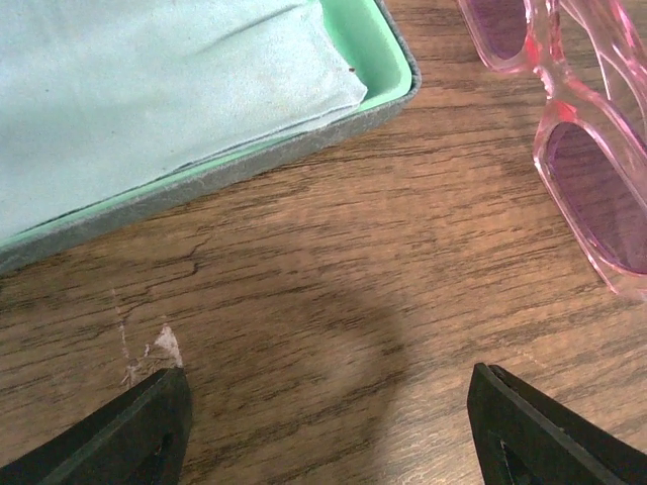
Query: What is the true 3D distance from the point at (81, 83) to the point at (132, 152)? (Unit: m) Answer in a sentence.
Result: The point at (81, 83) and the point at (132, 152) sit about 0.024 metres from each other.
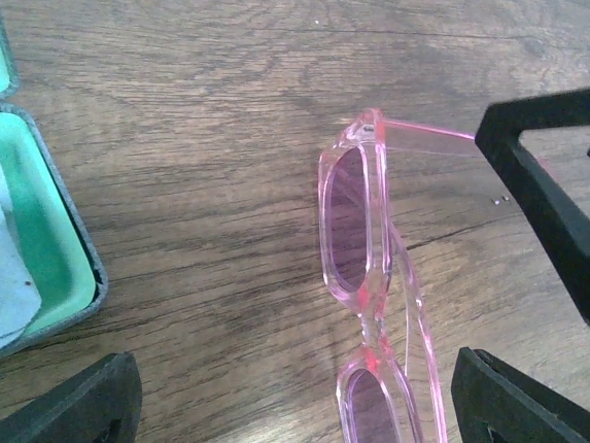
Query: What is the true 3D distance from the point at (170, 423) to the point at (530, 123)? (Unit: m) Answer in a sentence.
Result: The point at (170, 423) and the point at (530, 123) sit about 0.146 metres from each other.
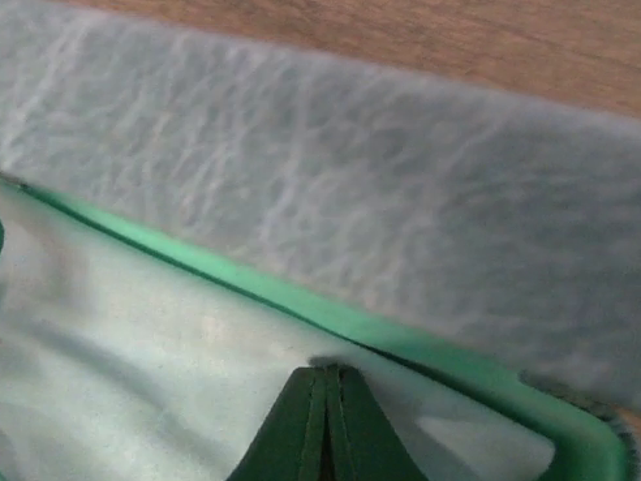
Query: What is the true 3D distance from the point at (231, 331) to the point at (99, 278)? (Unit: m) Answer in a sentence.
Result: The point at (231, 331) and the point at (99, 278) sit about 0.036 metres from each other.
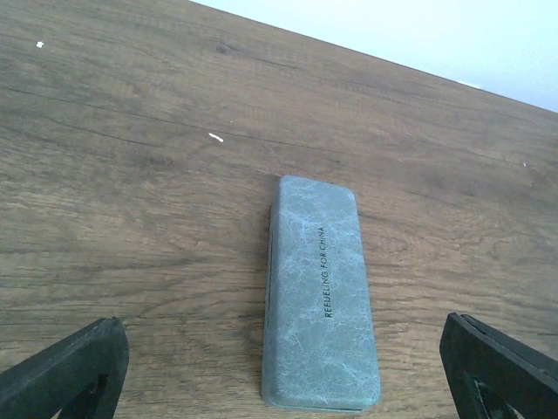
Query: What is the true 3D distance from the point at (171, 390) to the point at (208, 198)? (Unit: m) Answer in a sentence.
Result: The point at (171, 390) and the point at (208, 198) sit about 0.140 metres from each other.
